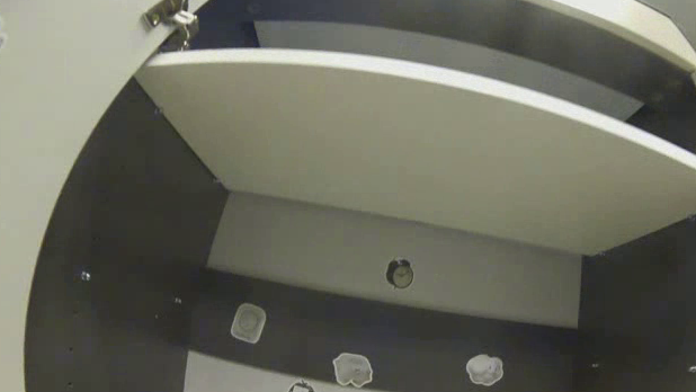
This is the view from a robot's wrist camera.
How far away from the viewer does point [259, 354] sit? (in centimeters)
36.8 cm
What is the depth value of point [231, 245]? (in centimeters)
42.6 cm
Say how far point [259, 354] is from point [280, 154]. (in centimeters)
25.0 cm
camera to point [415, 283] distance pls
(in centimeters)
39.7 cm
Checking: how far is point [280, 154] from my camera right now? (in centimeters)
33.2 cm
